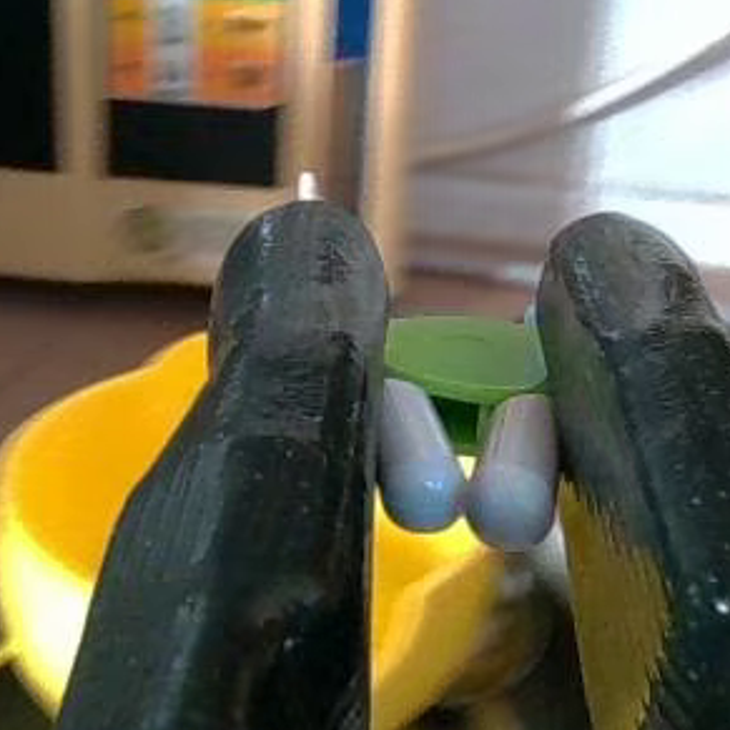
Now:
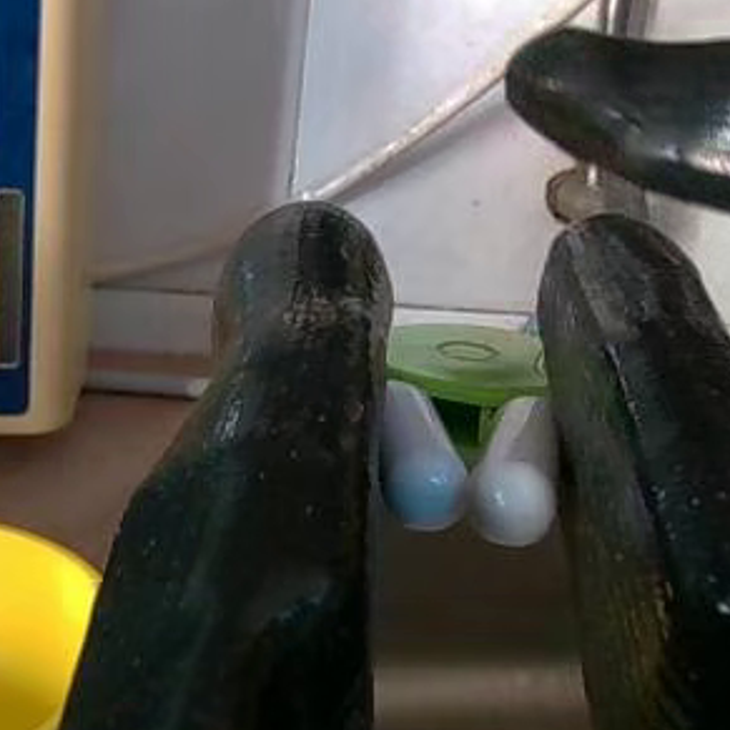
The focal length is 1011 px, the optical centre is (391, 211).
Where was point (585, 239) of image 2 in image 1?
on the gripper
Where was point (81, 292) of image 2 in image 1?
[407, 172]
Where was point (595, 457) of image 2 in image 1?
on the gripper
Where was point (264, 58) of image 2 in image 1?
out of view
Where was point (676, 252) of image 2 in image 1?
on the gripper
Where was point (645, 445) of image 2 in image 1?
on the gripper
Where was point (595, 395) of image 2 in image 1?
on the gripper
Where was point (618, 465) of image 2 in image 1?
on the gripper
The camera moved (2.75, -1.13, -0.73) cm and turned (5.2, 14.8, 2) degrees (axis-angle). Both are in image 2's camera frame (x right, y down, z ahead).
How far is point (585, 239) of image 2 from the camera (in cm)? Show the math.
Same point in image 1: it moves with the camera, so can't triangulate
Depth by eye ≈ 9.6 cm
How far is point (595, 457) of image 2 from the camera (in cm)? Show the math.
Same point in image 1: it moves with the camera, so can't triangulate
Depth by eye ≈ 7.4 cm
